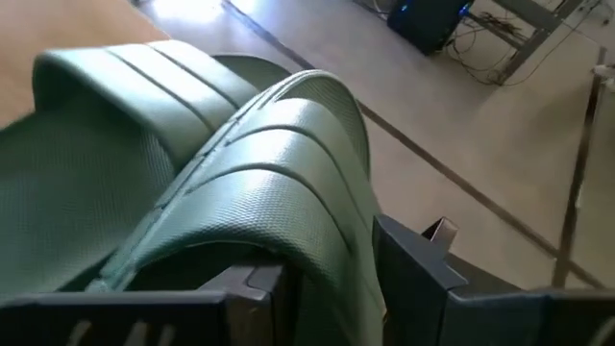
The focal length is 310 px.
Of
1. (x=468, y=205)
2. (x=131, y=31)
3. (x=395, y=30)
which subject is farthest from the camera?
(x=395, y=30)

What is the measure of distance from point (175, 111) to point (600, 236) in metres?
2.475

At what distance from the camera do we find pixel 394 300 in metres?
0.085

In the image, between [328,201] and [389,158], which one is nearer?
[328,201]

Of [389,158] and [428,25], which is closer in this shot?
[389,158]

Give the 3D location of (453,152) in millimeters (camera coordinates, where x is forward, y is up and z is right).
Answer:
(1880, 128, 842)

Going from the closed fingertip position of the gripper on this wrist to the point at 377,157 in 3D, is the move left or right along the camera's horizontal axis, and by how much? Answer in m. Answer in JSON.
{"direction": "right", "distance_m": 0.331}

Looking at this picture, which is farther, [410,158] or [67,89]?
[410,158]

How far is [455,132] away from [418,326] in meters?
2.134

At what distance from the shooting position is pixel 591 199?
2.002m

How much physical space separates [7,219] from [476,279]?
176mm

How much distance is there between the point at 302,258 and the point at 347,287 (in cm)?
2.0

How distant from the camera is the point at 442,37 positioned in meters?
2.294

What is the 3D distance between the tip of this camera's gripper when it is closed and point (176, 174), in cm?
7.1

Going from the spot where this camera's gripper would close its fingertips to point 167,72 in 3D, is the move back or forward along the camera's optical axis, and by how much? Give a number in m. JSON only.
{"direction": "forward", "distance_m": 0.037}

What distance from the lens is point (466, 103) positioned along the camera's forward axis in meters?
2.208

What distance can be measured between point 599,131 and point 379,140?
212.1 centimetres

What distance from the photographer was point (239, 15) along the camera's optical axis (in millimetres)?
2040

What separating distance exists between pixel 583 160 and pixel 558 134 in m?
0.252

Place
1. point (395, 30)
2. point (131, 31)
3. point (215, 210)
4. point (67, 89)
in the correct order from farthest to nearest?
point (395, 30), point (131, 31), point (67, 89), point (215, 210)

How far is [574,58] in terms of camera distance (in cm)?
323.3

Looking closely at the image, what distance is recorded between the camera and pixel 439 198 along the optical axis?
164.6cm

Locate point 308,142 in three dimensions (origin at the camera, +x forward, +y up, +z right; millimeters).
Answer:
(108, 11, -2)

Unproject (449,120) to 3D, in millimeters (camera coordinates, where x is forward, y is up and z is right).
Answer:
(2039, 347, 889)

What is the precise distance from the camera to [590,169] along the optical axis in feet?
7.184

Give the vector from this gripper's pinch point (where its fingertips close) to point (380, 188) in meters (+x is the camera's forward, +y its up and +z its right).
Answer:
(1.462, -0.059, 0.323)

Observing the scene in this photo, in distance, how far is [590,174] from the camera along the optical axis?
2.159 meters
